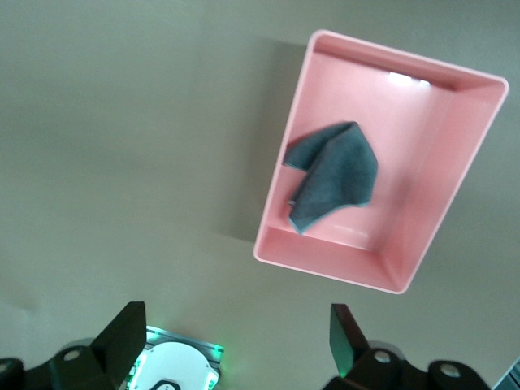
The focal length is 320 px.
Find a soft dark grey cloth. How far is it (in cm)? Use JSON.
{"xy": [336, 156], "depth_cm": 48.0}
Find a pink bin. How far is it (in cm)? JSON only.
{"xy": [425, 111], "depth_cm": 47.3}
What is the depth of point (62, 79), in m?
0.492
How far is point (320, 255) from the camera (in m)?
0.520
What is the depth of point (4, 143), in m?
0.538
